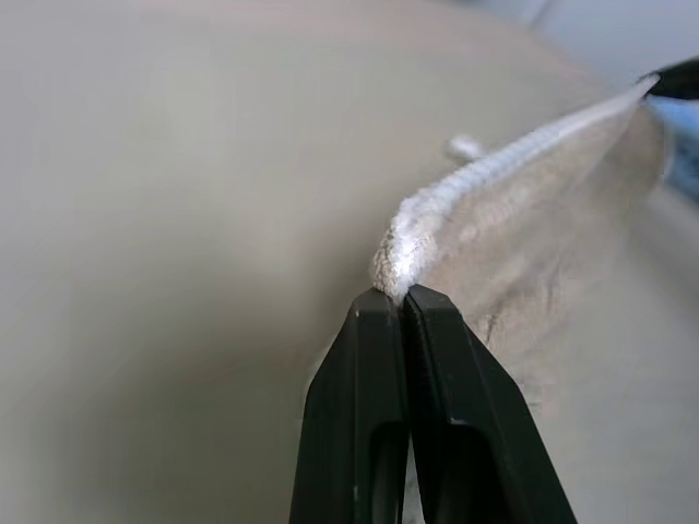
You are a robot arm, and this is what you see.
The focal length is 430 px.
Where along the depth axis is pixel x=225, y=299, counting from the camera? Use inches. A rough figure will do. 6 inches
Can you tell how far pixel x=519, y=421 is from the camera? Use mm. 61 millimeters
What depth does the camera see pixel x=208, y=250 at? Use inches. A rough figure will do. 6 inches
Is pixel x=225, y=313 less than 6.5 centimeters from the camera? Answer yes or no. no
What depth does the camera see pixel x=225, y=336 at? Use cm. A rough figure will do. 14 centimeters
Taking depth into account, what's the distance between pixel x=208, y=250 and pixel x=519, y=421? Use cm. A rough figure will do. 13 centimeters
